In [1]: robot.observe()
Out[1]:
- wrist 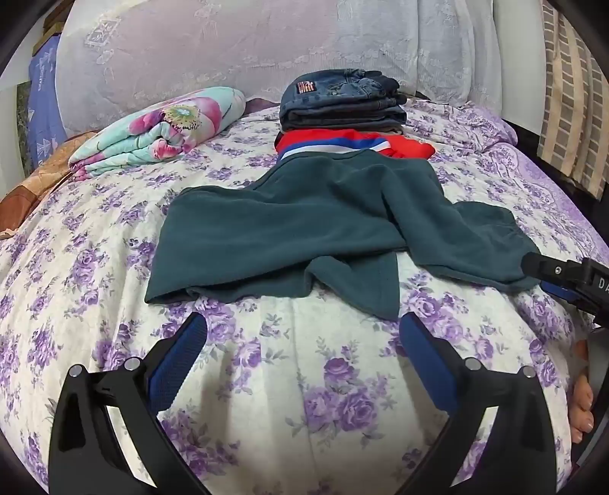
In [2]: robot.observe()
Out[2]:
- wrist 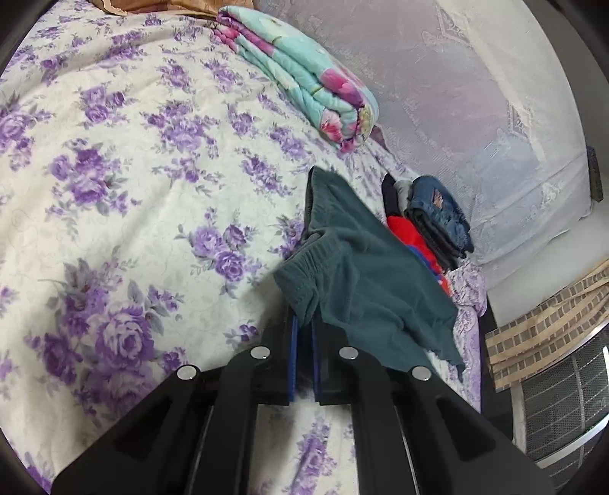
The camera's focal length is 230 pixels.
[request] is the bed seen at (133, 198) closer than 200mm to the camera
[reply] yes
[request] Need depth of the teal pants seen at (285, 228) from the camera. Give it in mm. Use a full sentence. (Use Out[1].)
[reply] The camera depth at the teal pants seen at (285, 228) is 197mm.
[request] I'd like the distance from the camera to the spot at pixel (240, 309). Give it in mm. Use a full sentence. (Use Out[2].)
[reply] The distance from the camera to the spot at pixel (240, 309) comes out to 129mm.
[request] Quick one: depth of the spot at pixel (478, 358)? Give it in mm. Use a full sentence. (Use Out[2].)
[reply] The spot at pixel (478, 358) has a depth from the camera of 703mm.
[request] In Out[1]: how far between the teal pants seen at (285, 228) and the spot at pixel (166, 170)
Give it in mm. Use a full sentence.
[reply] The teal pants seen at (285, 228) and the spot at pixel (166, 170) are 275mm apart.
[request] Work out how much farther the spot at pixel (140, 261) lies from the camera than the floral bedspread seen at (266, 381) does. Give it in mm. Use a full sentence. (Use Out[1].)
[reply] The spot at pixel (140, 261) sits deeper in the scene than the floral bedspread seen at (266, 381), by 67mm.
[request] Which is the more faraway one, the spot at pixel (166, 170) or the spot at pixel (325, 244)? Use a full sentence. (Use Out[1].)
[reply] Of the pair the spot at pixel (166, 170) and the spot at pixel (325, 244), the one farther out is the spot at pixel (166, 170).
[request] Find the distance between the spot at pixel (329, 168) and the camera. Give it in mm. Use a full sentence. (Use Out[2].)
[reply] The spot at pixel (329, 168) is at a depth of 334mm.
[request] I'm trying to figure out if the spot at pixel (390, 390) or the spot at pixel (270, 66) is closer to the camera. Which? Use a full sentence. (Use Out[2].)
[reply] Checking the spot at pixel (390, 390) against the spot at pixel (270, 66), the one with less depth is the spot at pixel (390, 390).
